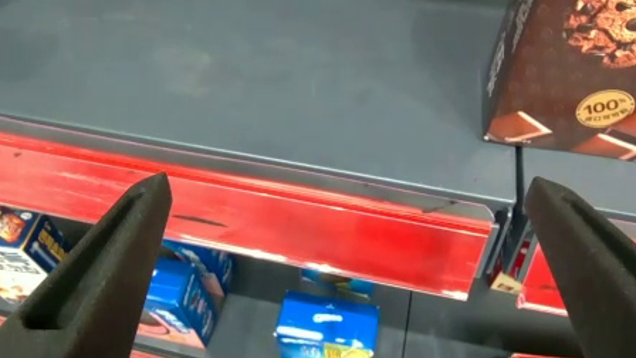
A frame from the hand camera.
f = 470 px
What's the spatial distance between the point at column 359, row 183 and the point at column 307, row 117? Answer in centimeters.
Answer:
Around 4.5 centimetres
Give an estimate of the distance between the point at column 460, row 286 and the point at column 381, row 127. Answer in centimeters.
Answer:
Around 8.0 centimetres
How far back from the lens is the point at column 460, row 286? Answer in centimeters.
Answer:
Around 20.3 centimetres
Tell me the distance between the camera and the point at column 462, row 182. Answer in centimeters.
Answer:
Around 19.5 centimetres
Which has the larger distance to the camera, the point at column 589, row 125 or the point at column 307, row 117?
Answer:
The point at column 307, row 117
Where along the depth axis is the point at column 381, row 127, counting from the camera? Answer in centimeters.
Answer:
Around 21.4 centimetres
